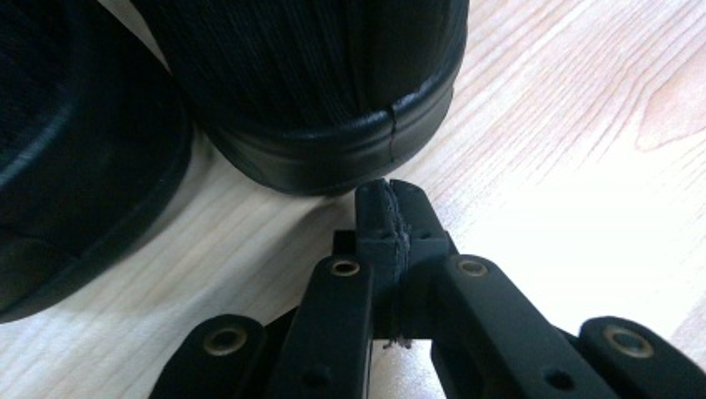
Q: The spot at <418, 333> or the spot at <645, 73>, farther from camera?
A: The spot at <645, 73>
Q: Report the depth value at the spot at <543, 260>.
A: Around 117 millimetres
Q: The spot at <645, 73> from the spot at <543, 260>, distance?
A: Around 84 millimetres
